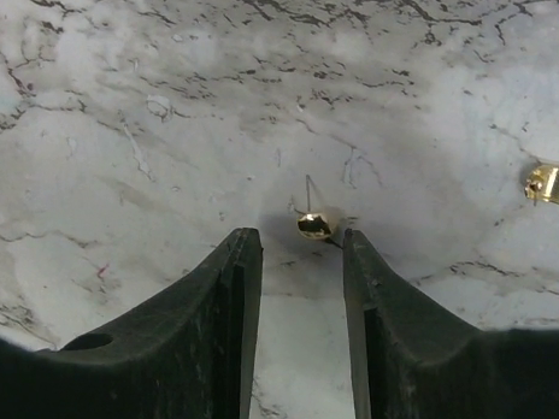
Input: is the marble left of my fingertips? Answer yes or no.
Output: Yes.
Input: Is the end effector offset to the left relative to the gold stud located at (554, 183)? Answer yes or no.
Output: Yes.
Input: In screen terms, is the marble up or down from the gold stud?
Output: Up.
